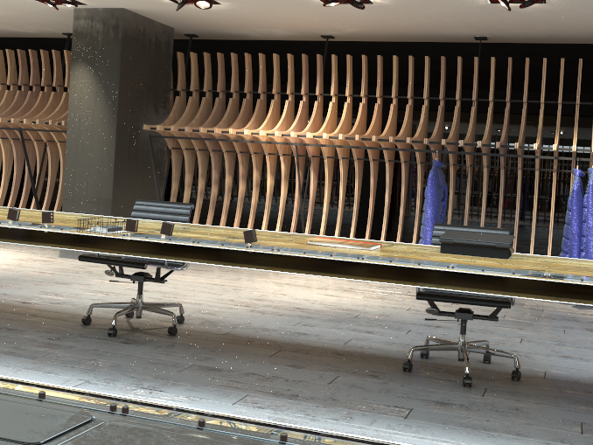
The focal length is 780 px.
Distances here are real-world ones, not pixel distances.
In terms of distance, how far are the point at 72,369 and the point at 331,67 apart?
950 centimetres

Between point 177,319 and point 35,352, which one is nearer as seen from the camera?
point 35,352

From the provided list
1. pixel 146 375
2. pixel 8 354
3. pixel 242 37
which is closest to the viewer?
pixel 146 375

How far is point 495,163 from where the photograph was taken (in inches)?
591

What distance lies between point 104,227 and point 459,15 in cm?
481

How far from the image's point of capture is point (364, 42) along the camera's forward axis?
33.5ft

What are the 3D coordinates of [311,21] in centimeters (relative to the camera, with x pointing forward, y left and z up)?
(839, -17, 220)

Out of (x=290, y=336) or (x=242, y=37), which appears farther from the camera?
(x=242, y=37)

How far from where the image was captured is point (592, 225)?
7098 millimetres

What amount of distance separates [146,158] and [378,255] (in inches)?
231

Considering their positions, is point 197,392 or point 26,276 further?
point 26,276

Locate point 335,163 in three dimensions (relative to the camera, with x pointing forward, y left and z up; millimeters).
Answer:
(16152, -816, 1227)

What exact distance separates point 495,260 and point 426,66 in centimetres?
514

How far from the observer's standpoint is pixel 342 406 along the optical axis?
12.6 feet

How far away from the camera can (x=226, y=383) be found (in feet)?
13.5

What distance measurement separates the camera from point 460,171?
15256 mm

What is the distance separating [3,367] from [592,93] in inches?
485

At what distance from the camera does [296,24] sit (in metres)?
8.66

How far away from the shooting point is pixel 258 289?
7.32 metres

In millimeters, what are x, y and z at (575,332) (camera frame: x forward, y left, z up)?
(6076, -2207, -870)

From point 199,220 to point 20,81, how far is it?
6.04 meters

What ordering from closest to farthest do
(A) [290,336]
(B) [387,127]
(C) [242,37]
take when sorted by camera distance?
(A) [290,336] → (B) [387,127] → (C) [242,37]

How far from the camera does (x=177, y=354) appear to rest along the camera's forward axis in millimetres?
4689
